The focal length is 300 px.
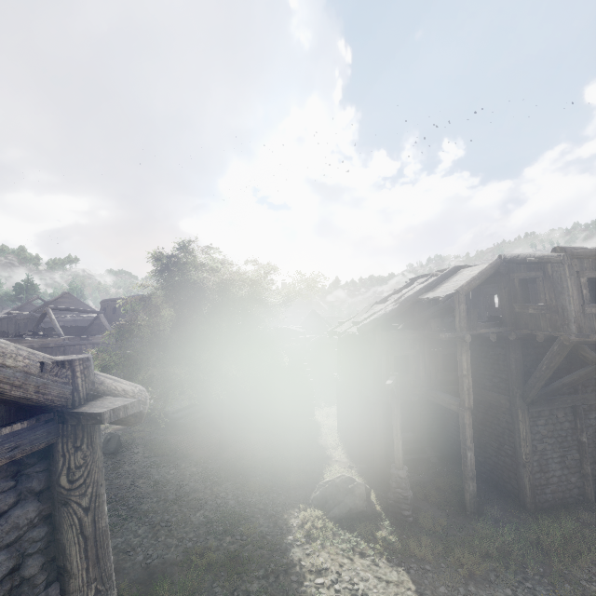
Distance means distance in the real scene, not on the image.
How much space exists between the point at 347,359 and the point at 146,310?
10.8 metres

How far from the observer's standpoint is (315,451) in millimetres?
16266

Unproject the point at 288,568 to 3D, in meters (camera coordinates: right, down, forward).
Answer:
(-0.28, 7.67, 8.45)

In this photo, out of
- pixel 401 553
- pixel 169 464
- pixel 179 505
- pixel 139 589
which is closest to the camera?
pixel 139 589

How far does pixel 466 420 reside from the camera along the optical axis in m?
11.4

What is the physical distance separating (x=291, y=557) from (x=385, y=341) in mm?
8602

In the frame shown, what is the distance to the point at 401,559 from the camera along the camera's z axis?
29.8ft

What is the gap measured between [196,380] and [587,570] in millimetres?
14790

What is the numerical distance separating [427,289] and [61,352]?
3124 centimetres

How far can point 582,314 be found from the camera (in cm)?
999

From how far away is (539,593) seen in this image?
7.98m

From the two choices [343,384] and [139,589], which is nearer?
[139,589]

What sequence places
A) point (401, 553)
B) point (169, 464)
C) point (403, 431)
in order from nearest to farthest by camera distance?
point (401, 553)
point (169, 464)
point (403, 431)

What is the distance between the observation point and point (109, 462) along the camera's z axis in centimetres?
1437

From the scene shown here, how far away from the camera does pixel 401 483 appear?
11039mm

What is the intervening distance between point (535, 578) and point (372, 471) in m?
6.35

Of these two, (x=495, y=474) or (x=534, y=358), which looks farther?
(x=495, y=474)

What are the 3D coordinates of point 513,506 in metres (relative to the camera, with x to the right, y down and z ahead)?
(8.24, 7.96, 11.39)

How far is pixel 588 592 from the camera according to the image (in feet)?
26.0

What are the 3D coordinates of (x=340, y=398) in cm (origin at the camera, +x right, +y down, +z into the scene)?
(255, 603, 1795)

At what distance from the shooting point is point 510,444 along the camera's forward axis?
1197 cm

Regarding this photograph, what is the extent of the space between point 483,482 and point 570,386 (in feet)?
18.4

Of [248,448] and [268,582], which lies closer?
[268,582]
